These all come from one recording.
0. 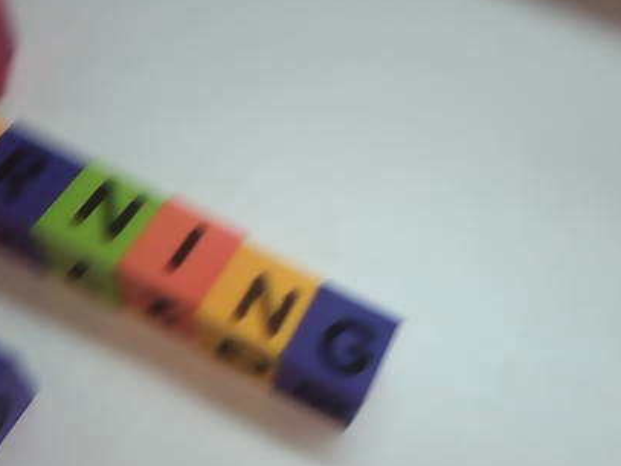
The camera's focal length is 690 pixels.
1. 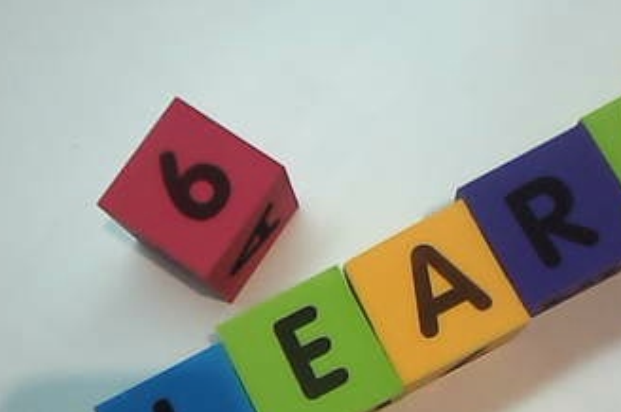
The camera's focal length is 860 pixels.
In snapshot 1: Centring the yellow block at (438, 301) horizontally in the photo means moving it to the left.
